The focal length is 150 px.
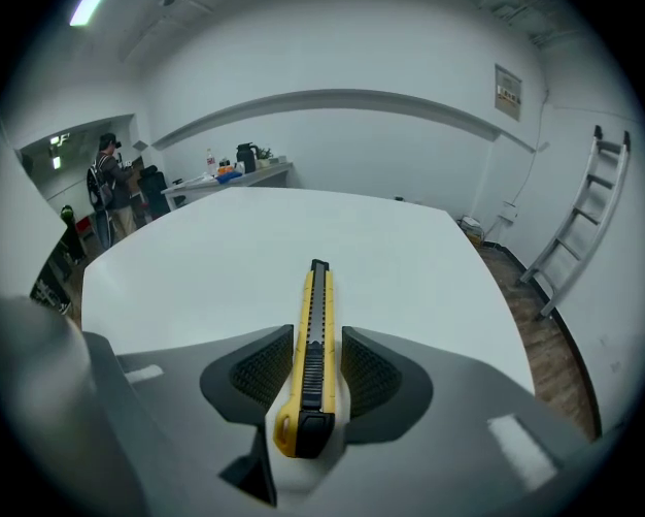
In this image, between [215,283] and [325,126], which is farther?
[325,126]

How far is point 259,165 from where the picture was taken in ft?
3.85

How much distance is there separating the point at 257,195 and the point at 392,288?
0.50m

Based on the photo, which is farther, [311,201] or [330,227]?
[311,201]

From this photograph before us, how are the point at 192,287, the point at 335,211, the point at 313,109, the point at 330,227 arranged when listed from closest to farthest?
1. the point at 192,287
2. the point at 330,227
3. the point at 335,211
4. the point at 313,109

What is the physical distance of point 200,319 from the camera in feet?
0.43

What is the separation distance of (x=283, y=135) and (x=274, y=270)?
1914 millimetres

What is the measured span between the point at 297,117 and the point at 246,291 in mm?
1926

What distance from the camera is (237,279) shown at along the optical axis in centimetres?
18.0

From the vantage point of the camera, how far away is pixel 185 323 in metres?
0.13

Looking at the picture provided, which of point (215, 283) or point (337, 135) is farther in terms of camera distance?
point (337, 135)

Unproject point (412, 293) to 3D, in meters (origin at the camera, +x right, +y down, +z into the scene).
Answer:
(0.101, 0.040, 0.158)

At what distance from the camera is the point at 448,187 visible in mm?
1371

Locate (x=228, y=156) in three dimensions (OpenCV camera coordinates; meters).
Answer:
(-1.283, -1.377, 1.688)

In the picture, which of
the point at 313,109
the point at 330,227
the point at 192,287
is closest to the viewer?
the point at 192,287

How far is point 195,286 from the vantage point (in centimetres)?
16.8

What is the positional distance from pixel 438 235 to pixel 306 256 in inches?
9.96

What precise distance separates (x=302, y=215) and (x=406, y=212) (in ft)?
0.83

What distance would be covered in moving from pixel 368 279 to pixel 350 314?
54mm

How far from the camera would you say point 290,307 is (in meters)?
0.15

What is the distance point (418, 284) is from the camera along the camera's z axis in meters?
0.17

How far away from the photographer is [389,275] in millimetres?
184

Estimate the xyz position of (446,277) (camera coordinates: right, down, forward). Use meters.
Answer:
(0.164, 0.026, 0.174)
